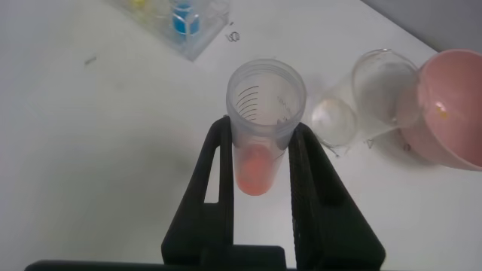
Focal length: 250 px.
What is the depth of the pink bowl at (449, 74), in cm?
30.0
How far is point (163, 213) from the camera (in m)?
0.270
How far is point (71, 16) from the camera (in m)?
0.317
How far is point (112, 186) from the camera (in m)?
0.270
